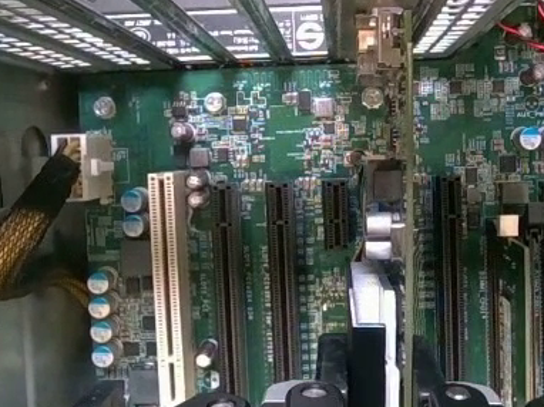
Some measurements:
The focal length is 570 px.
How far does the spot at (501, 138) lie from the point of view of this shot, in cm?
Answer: around 19.8 cm
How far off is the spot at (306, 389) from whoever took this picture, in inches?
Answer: around 4.8 in
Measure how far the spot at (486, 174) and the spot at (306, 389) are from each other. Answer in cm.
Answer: around 11.7 cm
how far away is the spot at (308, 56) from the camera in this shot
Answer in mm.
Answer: around 195 mm
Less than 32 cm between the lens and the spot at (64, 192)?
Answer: yes
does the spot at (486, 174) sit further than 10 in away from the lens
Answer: no
